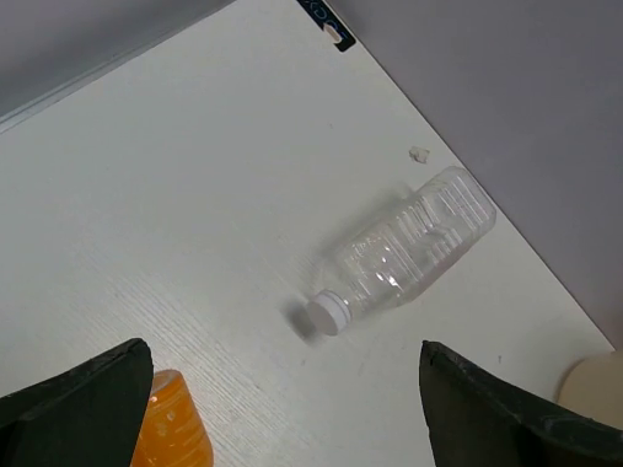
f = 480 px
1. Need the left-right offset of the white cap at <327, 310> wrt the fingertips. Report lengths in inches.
1.1 inches to the right
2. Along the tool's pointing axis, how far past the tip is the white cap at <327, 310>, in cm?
17.7 centimetres
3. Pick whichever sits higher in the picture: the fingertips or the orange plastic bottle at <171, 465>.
the fingertips
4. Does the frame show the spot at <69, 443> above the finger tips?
no
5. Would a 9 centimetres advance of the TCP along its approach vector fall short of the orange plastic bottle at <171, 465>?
no
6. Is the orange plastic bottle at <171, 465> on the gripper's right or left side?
left
